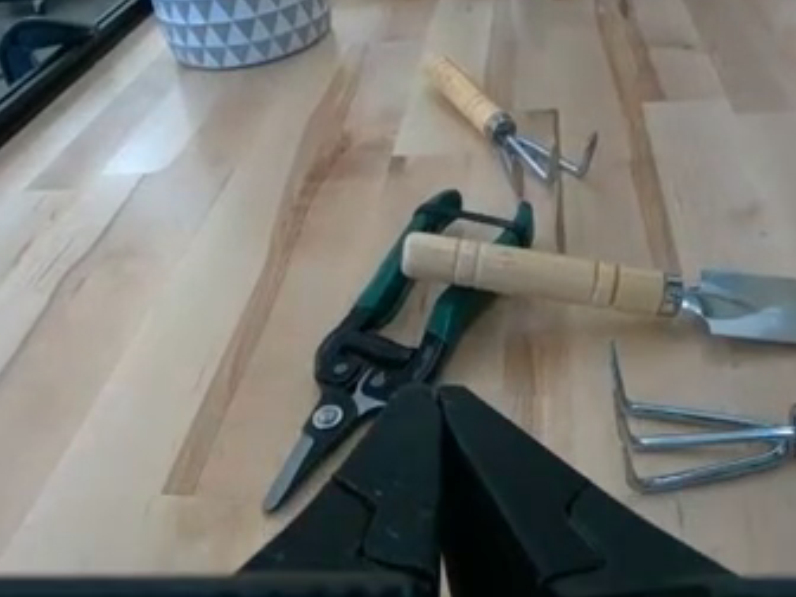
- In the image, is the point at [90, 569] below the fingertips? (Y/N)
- Y
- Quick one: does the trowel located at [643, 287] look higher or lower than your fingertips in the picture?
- Higher
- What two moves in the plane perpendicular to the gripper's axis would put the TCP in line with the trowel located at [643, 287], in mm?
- Right: 86 millimetres; down: 37 millimetres
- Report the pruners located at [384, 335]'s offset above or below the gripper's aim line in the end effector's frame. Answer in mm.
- Down: 65 millimetres
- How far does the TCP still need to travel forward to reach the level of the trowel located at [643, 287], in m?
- 0.156 metres
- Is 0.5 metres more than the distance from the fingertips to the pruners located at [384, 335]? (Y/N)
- Y
